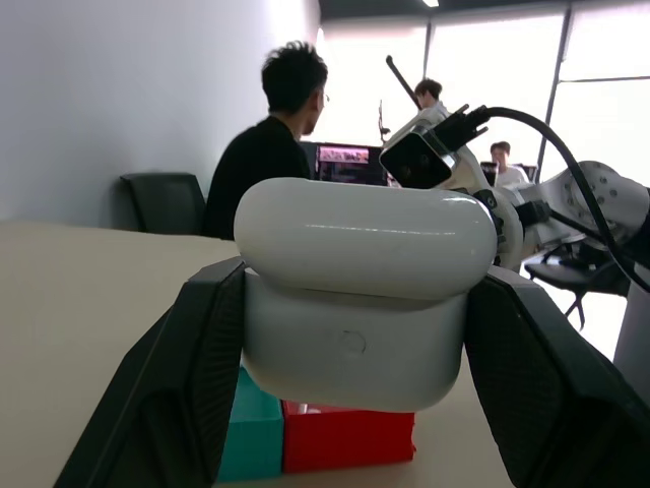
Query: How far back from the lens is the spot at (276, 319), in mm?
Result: approx. 86 mm
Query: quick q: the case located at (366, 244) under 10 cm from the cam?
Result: yes
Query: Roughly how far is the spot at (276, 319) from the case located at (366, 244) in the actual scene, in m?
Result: approx. 0.026 m
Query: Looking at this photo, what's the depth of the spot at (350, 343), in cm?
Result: approx. 8.6 cm
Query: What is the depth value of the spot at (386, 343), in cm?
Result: approx. 8.6 cm
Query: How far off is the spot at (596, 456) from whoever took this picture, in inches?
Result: approx. 2.4 in
